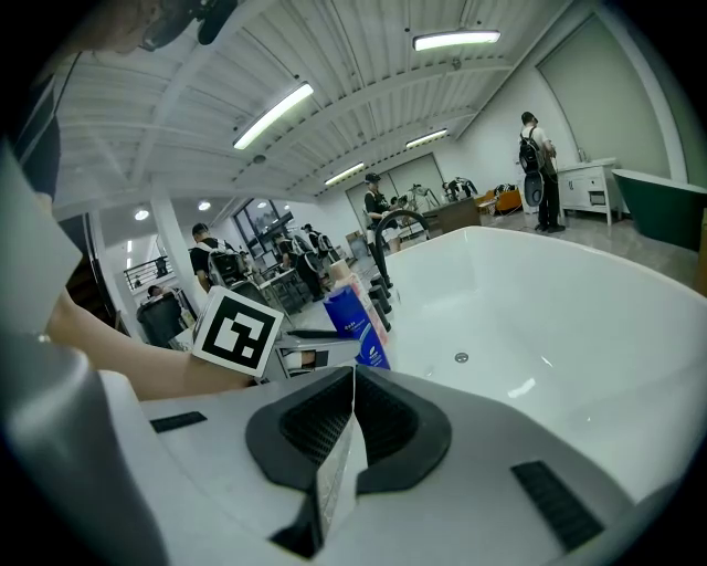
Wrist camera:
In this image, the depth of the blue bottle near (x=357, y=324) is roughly 246 mm.
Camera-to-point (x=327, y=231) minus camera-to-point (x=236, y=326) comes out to 5250 mm.
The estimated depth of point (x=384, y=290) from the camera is 570 mm.
